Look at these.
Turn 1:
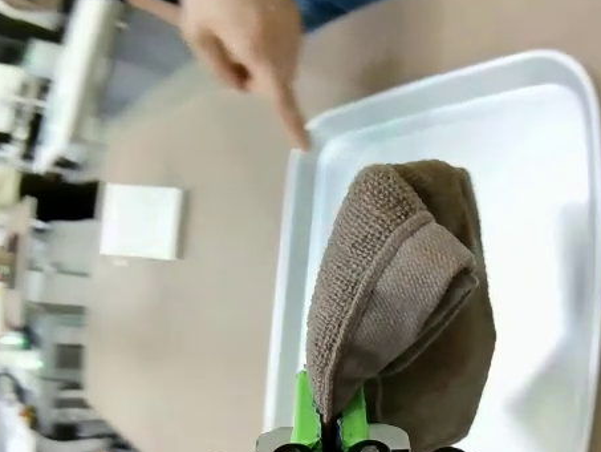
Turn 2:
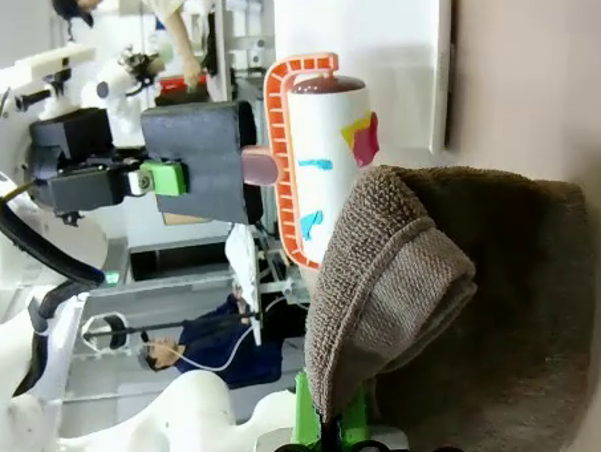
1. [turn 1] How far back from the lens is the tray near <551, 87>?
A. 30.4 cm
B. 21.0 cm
A
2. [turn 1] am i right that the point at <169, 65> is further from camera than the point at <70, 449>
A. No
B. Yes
B
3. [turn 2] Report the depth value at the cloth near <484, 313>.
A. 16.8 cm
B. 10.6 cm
A
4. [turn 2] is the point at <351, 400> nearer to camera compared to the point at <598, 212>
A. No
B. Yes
B
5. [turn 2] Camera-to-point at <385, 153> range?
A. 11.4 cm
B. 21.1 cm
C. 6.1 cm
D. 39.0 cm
D
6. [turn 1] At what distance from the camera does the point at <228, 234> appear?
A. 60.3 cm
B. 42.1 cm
A
